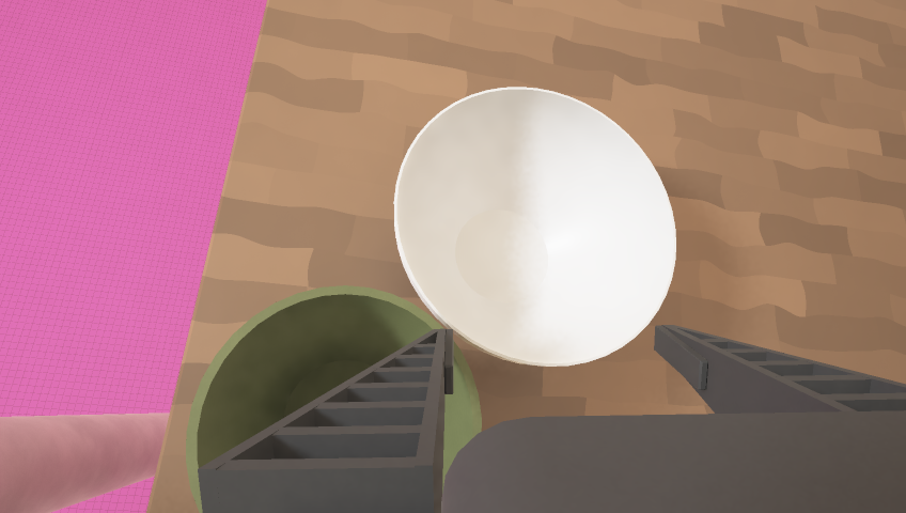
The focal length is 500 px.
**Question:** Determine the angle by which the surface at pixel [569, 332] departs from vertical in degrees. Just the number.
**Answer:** 34

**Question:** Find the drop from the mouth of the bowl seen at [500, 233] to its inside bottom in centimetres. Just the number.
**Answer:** 6.3

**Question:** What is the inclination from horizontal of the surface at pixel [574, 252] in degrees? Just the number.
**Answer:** 46

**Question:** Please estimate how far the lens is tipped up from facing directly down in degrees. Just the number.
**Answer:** 20

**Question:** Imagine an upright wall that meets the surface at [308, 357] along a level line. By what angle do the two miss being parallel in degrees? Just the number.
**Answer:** 8

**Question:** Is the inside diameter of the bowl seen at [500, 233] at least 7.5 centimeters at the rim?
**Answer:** Yes.

